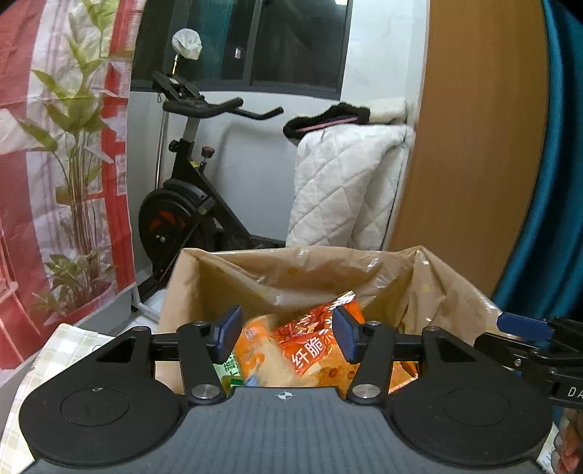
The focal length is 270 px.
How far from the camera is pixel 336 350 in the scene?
23.3 cm

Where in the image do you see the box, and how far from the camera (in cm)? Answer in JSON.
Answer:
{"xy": [182, 291], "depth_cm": 21.1}

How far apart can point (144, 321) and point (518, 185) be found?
1378 mm

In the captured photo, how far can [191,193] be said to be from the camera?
3.391 ft

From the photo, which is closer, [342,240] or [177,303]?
[177,303]

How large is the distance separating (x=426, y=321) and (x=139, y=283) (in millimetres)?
1275

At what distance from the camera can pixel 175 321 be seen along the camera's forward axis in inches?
6.92

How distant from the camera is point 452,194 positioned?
49.6 centimetres

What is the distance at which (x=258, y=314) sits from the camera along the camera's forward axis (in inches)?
11.89

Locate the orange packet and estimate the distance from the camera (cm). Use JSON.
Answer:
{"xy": [313, 346], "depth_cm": 24.7}

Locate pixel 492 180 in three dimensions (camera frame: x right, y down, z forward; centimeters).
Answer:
(43.6, -14.2, 45.2)

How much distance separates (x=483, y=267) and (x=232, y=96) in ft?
3.991

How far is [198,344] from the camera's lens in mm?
86

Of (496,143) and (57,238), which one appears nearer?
(496,143)

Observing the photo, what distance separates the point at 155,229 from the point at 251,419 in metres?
1.273

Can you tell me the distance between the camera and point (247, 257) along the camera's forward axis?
29.2 centimetres

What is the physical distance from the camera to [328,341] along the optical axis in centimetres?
24.4

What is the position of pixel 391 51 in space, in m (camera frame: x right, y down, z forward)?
(0.417, -0.786, 0.839)

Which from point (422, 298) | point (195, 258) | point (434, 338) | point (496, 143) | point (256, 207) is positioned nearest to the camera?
point (434, 338)
